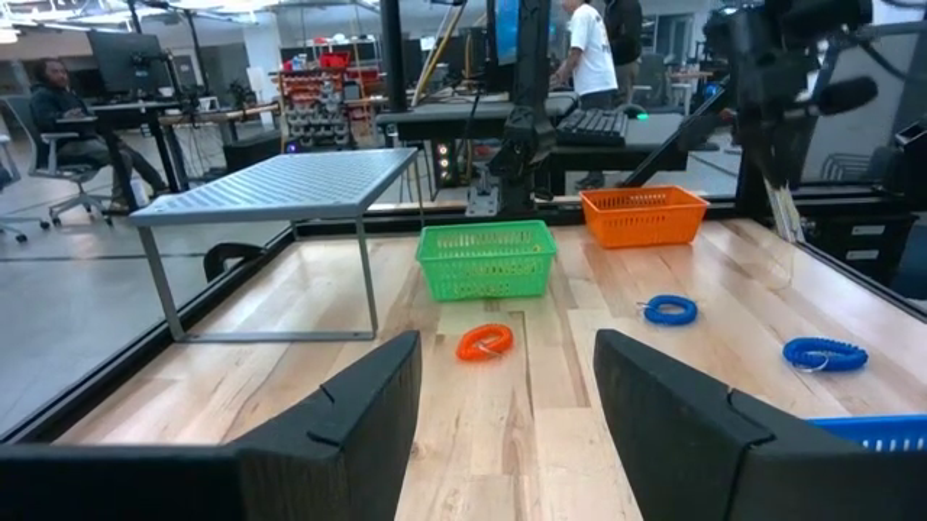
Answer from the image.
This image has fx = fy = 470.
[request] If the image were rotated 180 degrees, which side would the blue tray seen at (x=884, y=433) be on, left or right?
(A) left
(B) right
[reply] (A)
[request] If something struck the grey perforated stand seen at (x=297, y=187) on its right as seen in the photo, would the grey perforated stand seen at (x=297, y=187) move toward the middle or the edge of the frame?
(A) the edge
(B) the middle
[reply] (A)
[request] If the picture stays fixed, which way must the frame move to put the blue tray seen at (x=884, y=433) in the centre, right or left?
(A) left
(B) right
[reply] (B)
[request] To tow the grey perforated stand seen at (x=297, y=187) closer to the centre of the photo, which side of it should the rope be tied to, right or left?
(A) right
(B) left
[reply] (A)
